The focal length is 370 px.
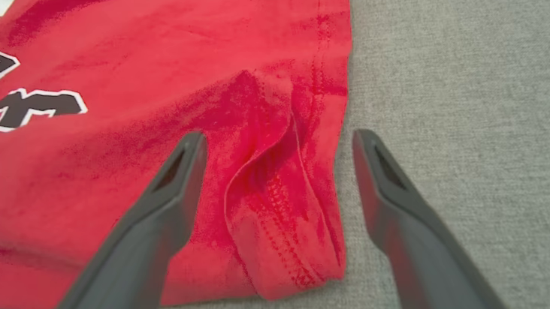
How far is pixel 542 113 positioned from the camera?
0.156m

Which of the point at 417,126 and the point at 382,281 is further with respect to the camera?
the point at 417,126

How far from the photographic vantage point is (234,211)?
5.72 inches

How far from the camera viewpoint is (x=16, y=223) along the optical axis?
0.151 meters

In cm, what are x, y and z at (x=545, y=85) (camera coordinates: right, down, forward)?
(12.0, -3.1, 16.3)

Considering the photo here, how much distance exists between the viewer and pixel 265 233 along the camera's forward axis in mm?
140

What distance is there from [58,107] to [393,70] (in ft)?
0.598

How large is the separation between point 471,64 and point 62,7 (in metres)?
0.268

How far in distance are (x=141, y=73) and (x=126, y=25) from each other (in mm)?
48

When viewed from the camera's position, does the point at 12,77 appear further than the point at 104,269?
Yes

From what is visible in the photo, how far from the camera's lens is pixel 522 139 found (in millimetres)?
152

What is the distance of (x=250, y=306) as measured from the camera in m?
0.142

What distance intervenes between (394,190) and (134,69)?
0.177 m

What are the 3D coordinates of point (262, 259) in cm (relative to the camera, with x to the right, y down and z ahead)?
(-0.4, 3.7, 13.6)

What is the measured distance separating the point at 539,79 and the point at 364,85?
0.077m

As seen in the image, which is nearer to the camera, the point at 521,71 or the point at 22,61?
the point at 521,71

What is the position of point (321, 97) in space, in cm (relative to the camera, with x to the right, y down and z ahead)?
(2.2, -2.7, 17.0)

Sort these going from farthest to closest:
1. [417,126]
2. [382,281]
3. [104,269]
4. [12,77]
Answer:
[12,77]
[417,126]
[382,281]
[104,269]

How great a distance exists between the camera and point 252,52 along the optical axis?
0.198 meters

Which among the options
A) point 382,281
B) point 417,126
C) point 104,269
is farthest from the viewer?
point 417,126

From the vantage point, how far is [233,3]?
0.226 metres

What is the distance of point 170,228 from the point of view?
0.082m
